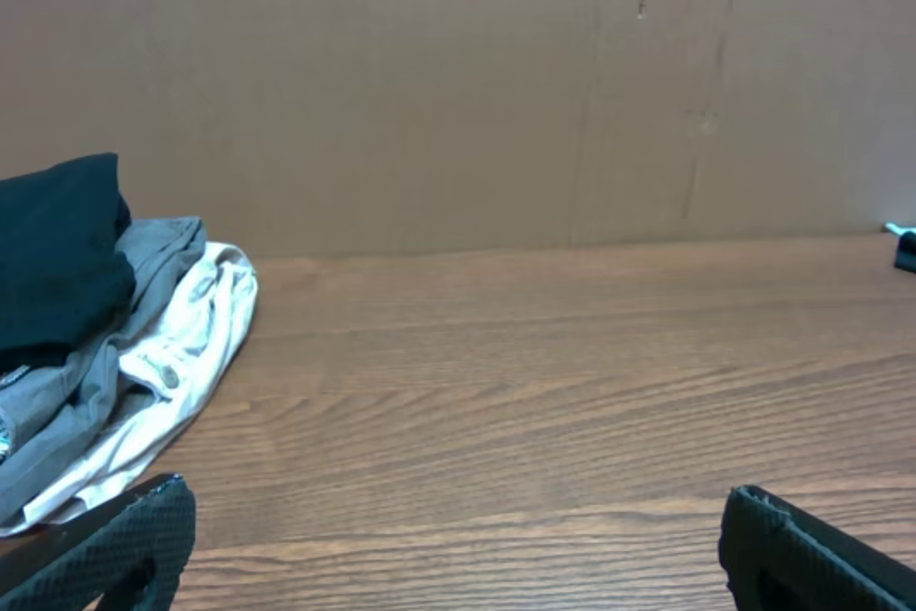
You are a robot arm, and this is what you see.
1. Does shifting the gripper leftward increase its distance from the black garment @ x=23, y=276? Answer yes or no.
No
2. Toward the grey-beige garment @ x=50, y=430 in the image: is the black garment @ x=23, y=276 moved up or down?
down
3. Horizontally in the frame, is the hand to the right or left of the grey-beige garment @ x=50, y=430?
right
